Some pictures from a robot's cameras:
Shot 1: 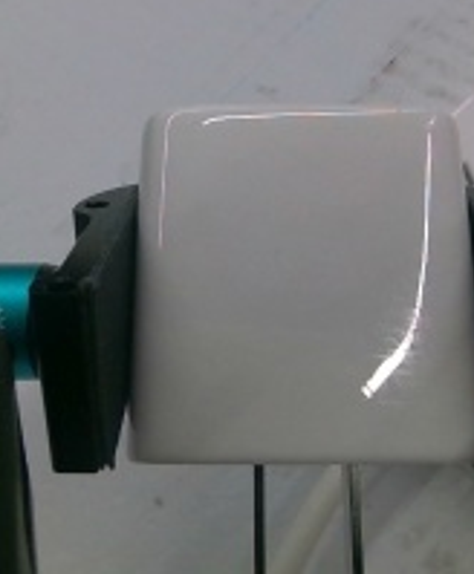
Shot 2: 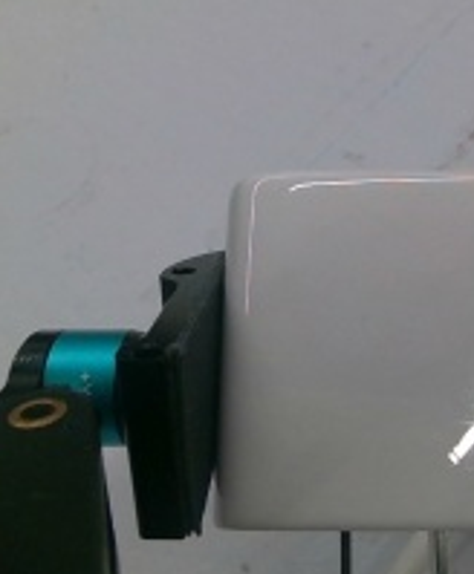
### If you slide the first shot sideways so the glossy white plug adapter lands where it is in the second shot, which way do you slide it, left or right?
right

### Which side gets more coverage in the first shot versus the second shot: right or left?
right

